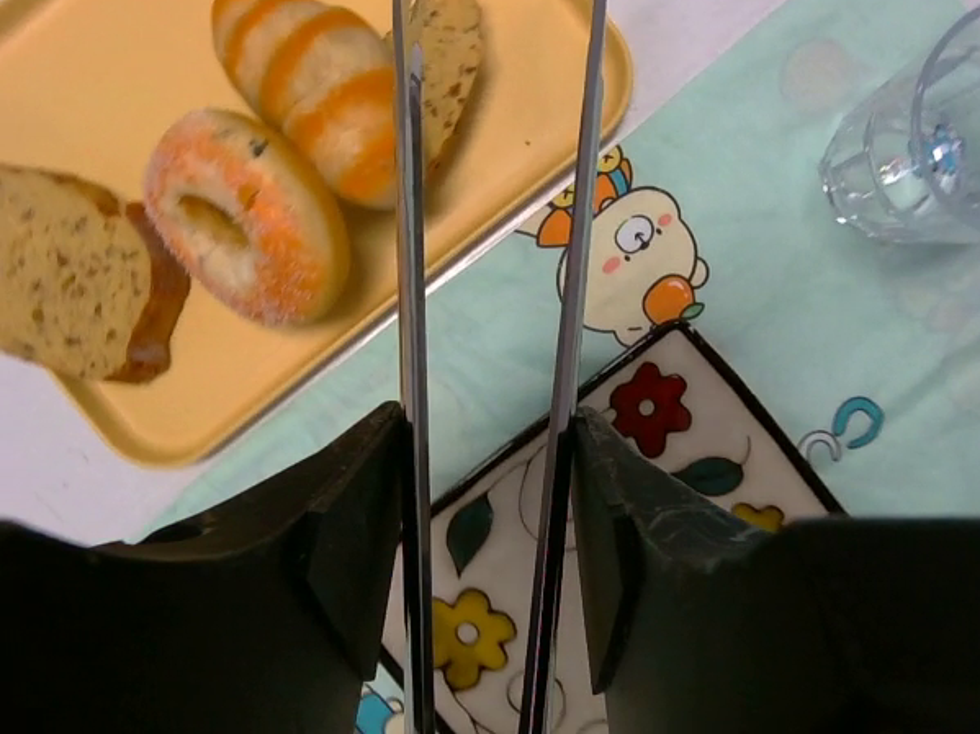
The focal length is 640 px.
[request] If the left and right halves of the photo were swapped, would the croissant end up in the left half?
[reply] no
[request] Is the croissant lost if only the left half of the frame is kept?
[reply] no
